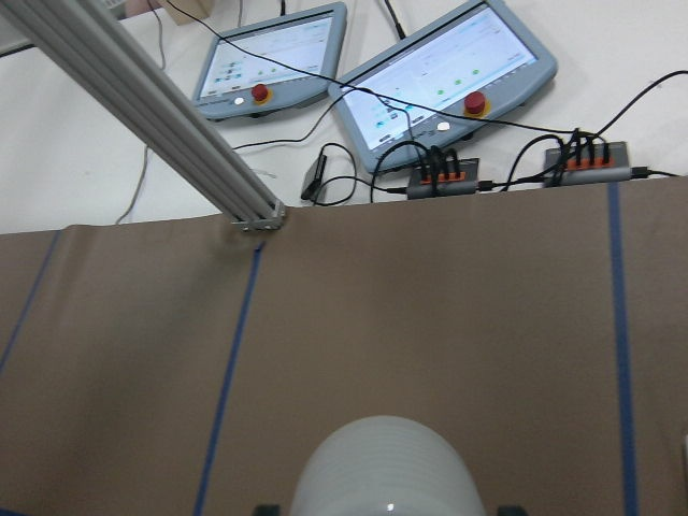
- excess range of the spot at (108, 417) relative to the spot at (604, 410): 7.5 in.
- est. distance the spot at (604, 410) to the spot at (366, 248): 11.2 in.
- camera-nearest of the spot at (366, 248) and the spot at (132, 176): The spot at (366, 248).
